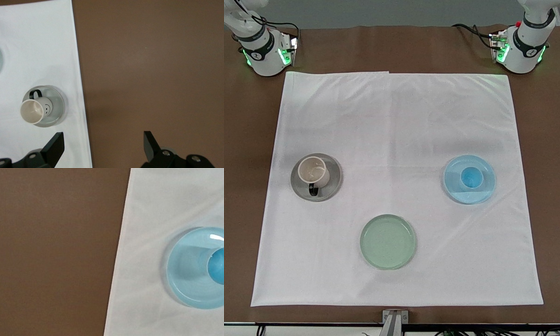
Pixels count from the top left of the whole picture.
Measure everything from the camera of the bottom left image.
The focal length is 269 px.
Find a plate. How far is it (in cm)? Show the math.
Position in the image: (189, 286)
Endpoints: (206, 227), (206, 308)
Apparent size = 308 - 227 = 81 px
True size ≈ 18.5 cm
Depth = focal length · true size / apparent size = 269 · 18.5 / 81 = 61.4 cm
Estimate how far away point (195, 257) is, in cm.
59.8
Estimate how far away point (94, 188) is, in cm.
58.6
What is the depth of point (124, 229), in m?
0.598
